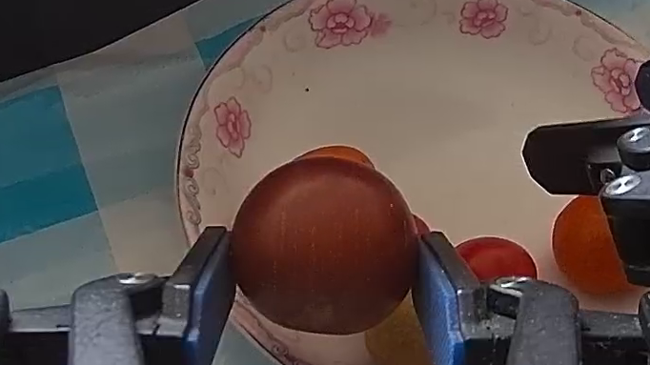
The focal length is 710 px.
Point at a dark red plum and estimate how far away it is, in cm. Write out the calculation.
Position in the image: (324, 244)
Opposite edges: (231, 233), (416, 254)
Size in pixels = sqrt((416 - 231)^2 + (254 - 233)^2) = 186 px
True size: about 3.7 cm
Depth = focal length * true size / size in pixels = 710 * 3.7 / 186 = 14.1 cm
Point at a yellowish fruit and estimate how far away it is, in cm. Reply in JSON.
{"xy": [396, 344], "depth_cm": 18.4}
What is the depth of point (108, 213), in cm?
24.1
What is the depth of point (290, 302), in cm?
13.5
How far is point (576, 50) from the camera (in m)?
0.269
